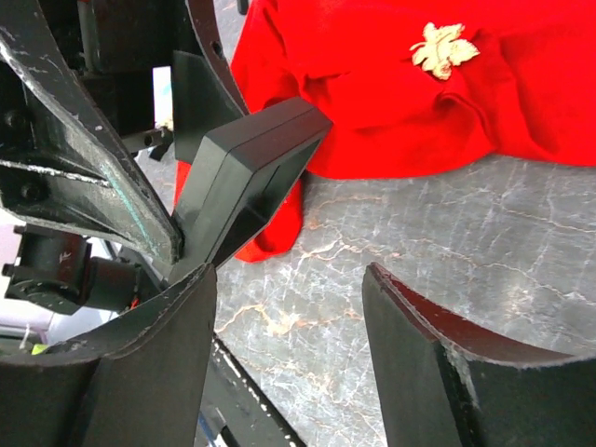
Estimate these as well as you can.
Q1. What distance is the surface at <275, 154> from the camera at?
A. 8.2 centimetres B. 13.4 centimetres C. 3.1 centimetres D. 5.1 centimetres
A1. B

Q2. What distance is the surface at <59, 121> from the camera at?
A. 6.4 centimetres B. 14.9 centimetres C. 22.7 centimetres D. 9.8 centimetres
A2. B

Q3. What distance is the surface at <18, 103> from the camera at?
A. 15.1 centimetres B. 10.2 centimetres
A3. A

